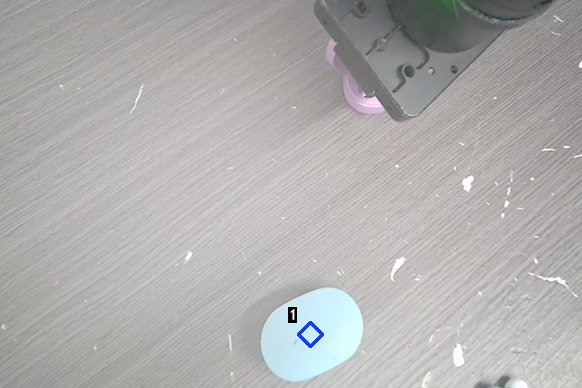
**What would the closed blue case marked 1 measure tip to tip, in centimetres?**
5.9

